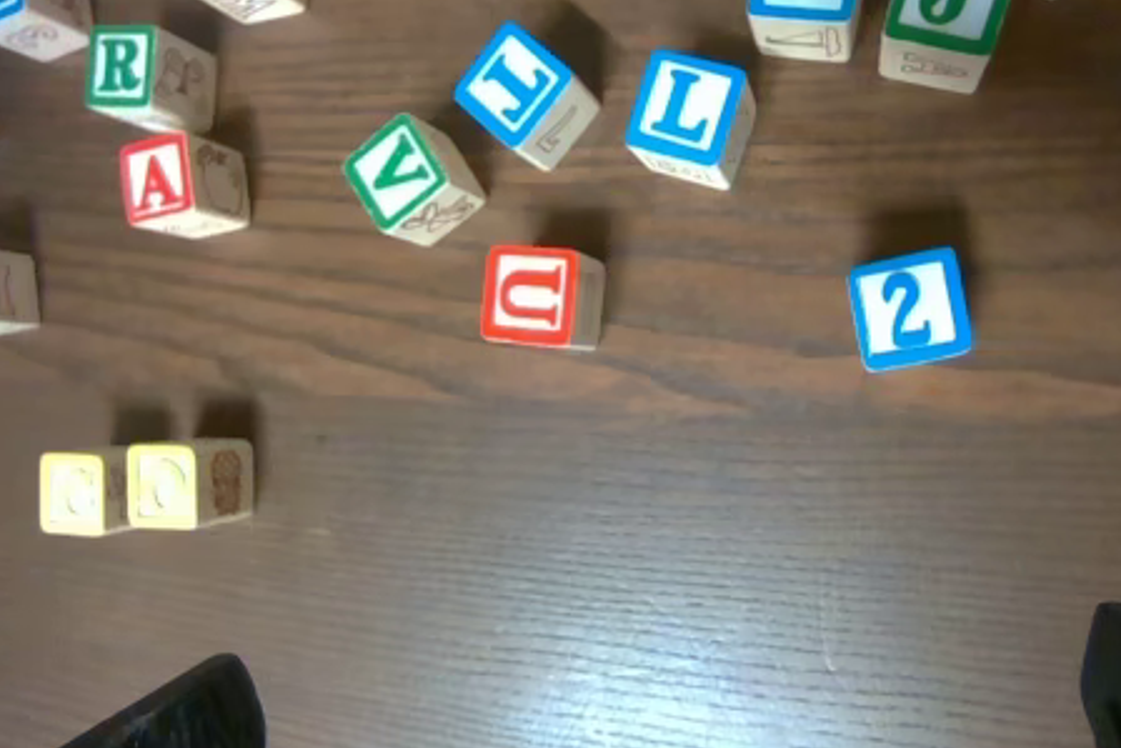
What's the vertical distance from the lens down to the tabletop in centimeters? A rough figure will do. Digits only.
27
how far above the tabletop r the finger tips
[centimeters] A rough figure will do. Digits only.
18
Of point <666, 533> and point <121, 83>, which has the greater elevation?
point <121, 83>
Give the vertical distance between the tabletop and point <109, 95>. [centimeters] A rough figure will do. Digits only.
3
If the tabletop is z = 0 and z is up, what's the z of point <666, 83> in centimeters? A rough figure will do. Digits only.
3
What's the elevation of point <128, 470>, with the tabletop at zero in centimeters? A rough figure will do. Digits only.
2
